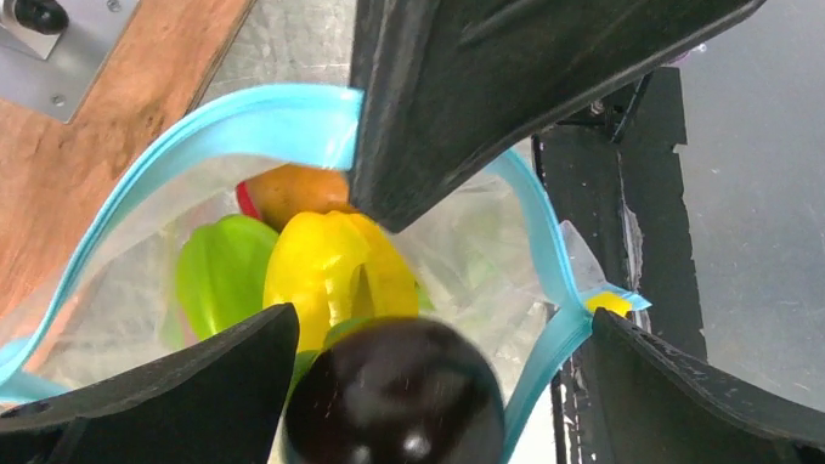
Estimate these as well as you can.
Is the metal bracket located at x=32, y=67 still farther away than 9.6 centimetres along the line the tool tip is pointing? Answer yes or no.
yes

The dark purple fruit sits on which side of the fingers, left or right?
left

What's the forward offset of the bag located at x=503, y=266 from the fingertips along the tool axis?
~15.5 centimetres

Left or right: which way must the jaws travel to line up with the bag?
right

